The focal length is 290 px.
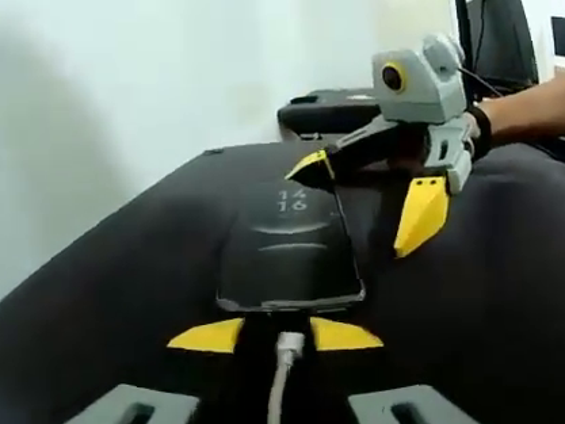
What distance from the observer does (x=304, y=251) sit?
0.17 metres

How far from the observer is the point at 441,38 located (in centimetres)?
17.2

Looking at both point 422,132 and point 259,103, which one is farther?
point 259,103

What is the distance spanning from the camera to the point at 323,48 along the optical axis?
173.5 cm

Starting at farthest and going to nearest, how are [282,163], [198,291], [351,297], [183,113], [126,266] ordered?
[183,113] → [282,163] → [126,266] → [198,291] → [351,297]

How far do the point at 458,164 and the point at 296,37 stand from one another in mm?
1344

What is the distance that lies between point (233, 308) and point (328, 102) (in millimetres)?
996

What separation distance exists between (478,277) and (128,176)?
345mm

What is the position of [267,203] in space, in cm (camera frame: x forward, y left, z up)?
(23.3, 1.2, 0.7)

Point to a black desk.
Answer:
(538, 274)

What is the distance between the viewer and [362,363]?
80 millimetres

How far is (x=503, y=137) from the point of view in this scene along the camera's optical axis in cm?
22.6

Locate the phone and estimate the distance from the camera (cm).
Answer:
(291, 244), 17.8 cm

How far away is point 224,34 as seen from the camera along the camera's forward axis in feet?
1.71

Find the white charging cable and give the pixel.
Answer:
(277,423)

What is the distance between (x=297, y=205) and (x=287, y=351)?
0.14m

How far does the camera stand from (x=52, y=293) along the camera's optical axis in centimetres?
15.1

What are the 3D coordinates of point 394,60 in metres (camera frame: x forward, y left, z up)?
(0.196, -0.092, 0.121)

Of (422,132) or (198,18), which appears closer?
(422,132)

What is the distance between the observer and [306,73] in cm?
149.8
